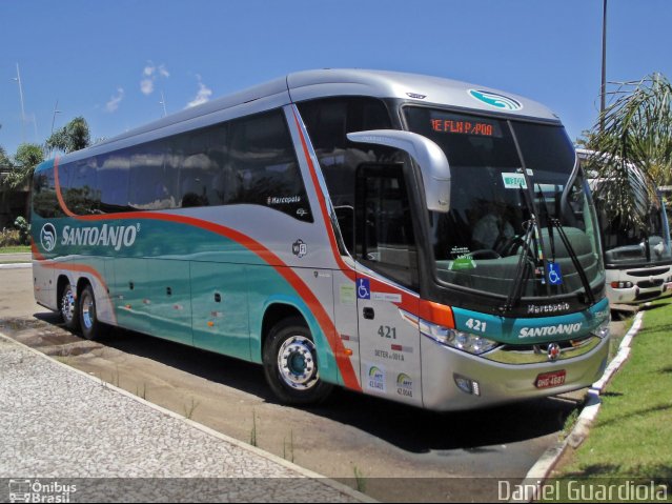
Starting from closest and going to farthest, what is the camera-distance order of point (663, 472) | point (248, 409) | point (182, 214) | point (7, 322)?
point (663, 472)
point (248, 409)
point (182, 214)
point (7, 322)

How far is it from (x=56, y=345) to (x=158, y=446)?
7128 mm

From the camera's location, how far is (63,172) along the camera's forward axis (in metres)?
13.6

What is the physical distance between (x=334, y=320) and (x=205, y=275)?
110 inches

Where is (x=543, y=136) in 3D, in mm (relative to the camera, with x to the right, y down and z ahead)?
(2211, -1234, 6764)

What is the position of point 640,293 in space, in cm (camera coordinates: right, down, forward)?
(659, 89, 1370)

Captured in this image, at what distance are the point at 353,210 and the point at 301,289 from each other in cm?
124

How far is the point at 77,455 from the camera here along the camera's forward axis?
17.8ft

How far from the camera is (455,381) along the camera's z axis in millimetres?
5620

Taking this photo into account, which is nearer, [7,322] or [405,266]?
[405,266]

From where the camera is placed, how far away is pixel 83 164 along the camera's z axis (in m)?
12.7

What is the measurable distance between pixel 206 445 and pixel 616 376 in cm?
564

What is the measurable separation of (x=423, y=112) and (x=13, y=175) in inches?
1909

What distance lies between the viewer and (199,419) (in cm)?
697

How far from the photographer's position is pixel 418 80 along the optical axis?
21.1 feet

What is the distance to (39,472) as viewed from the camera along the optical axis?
5057mm

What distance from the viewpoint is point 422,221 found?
18.9ft

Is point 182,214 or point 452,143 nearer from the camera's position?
point 452,143

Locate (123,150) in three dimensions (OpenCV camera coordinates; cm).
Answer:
(-375, -178, 1119)

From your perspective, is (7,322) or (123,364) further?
(7,322)

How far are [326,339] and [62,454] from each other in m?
2.73

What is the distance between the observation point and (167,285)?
971 centimetres

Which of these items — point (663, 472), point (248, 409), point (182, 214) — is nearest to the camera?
point (663, 472)
